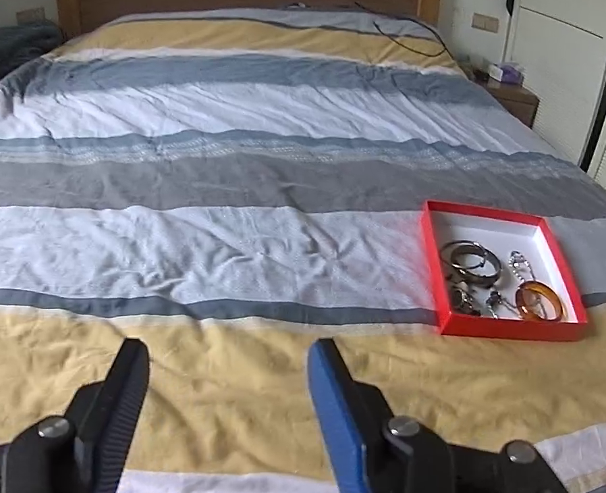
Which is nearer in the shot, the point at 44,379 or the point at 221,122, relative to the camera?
the point at 44,379

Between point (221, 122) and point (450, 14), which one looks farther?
point (450, 14)

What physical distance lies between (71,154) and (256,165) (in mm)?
353

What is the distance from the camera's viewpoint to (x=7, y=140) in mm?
704

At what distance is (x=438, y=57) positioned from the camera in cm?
147.3

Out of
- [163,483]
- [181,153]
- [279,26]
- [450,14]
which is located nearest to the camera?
[163,483]

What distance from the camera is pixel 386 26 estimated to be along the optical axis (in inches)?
60.00

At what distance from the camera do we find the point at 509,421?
0.350 metres

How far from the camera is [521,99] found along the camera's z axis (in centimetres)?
173.4

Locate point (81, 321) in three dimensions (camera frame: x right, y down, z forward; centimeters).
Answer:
(-23.0, 8.1, 38.7)

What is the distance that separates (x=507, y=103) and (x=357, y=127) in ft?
4.358

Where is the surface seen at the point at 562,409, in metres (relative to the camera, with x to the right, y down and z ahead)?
(0.289, 0.172, 0.360)

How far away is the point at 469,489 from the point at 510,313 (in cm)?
45.8

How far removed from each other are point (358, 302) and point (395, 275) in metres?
0.070

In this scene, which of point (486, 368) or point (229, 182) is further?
point (229, 182)

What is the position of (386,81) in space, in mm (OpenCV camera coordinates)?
(269, -497, 1185)

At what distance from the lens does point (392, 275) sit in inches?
19.79

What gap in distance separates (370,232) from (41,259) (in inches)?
17.16

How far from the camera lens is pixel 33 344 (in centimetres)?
34.9

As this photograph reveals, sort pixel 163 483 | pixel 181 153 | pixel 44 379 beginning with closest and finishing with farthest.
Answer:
pixel 163 483, pixel 44 379, pixel 181 153

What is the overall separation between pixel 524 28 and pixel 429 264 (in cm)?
197.3

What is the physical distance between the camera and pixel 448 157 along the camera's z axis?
0.773 m

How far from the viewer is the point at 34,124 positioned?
76.2 cm
